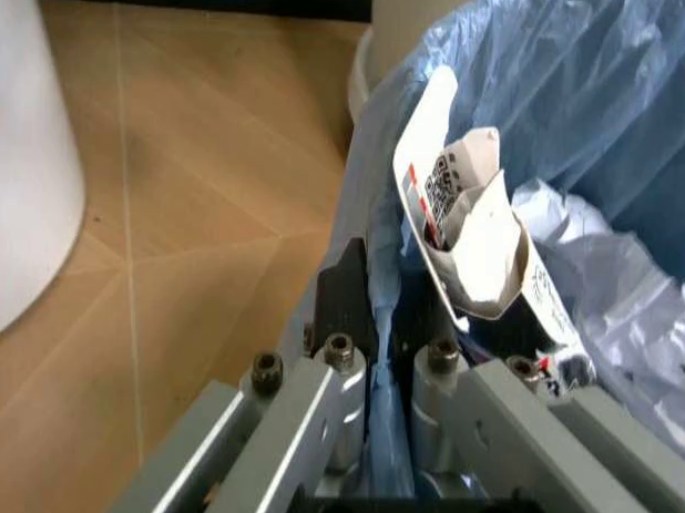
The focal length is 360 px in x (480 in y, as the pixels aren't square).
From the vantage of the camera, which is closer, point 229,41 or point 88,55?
point 88,55

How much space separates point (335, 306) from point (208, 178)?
48.8 centimetres

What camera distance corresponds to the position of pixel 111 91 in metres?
0.559

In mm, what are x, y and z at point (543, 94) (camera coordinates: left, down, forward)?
(-106, -64, 186)

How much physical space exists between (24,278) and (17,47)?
0.177 metres

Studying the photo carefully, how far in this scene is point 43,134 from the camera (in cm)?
34.9

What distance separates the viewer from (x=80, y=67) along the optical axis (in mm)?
562

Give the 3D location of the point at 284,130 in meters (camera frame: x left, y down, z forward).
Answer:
(0.102, -0.167, 0.629)

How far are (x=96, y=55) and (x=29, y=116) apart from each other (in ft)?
1.058

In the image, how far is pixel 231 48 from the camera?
0.686m

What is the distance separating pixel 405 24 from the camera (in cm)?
45.9

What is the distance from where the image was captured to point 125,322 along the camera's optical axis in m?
0.416

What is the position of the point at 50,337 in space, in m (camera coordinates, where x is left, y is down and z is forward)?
(0.322, 0.067, 0.387)

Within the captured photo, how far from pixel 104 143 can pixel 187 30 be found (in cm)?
26.1

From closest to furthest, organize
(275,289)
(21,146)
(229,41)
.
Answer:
(21,146) < (275,289) < (229,41)

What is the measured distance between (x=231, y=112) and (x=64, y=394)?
1.299 feet

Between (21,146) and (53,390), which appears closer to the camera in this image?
(21,146)

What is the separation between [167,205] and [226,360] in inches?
7.67

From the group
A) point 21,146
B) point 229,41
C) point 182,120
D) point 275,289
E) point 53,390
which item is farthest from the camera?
point 229,41

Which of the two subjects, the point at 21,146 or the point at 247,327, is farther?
the point at 247,327

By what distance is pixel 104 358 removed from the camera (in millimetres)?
394

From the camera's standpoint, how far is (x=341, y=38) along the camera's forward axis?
811mm

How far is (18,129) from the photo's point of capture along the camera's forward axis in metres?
0.312
